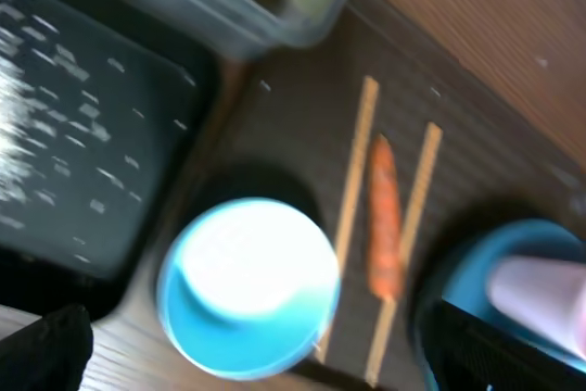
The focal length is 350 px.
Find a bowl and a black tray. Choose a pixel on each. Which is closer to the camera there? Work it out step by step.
Bowl: pixel (251, 288), depth: about 26.5 cm
Black tray: pixel (66, 120), depth: about 22.6 cm
Comparison: 22.6 < 26.5
Closer: black tray
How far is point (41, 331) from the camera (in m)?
0.078
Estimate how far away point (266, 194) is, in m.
0.273
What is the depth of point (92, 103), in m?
0.229
